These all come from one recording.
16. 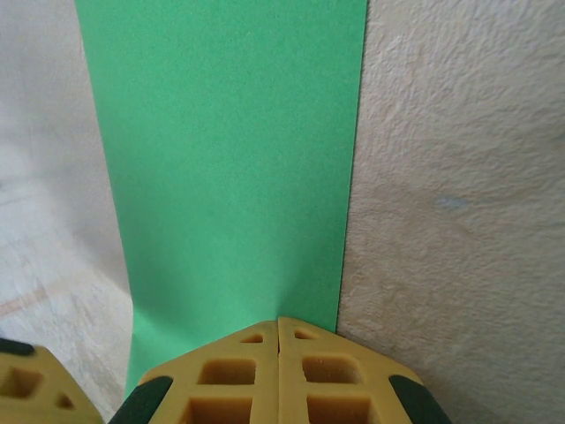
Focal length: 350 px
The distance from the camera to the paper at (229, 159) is 8 cm.
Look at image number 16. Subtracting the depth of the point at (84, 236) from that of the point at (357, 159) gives -10 cm.
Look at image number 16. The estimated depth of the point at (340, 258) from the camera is 7 cm.
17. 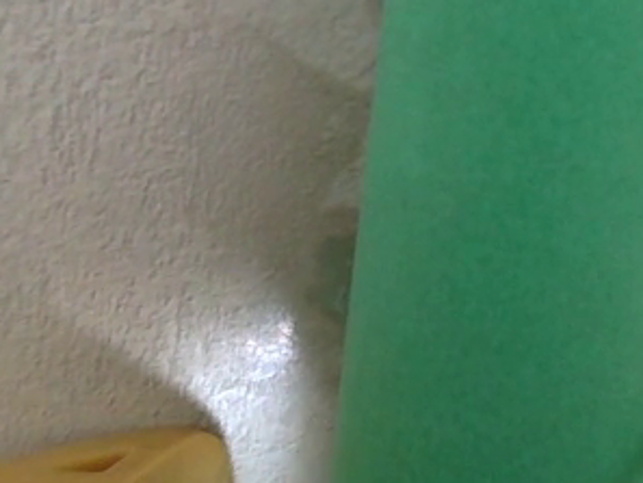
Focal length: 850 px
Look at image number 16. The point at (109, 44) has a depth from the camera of 10 cm.
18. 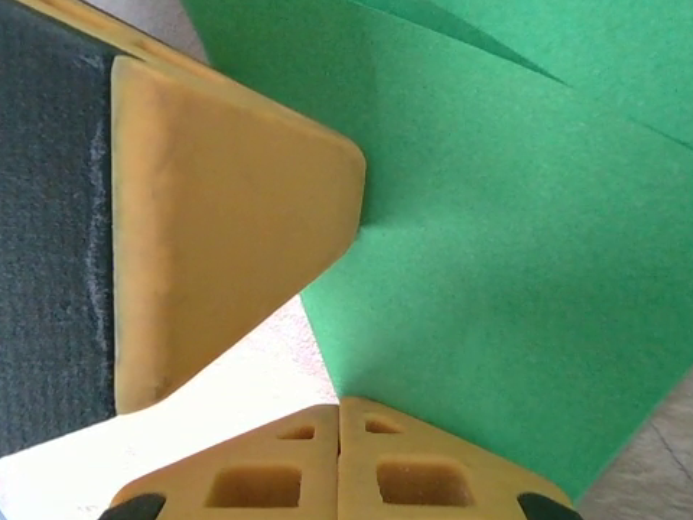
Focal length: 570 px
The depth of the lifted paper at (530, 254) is 7 cm.
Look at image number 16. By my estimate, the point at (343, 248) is 7 cm from the camera.
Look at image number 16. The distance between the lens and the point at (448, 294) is 6 cm.
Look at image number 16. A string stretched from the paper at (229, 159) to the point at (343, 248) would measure 3 cm.
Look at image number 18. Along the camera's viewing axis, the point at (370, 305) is 9 cm out.
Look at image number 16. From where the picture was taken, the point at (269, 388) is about 6 cm away.
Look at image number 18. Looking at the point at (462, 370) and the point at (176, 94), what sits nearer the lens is the point at (176, 94).
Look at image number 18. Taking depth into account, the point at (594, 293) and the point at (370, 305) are 3 cm apart.
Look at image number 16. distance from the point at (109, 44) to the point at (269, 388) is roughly 10 cm
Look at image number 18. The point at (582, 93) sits 6 cm from the camera.
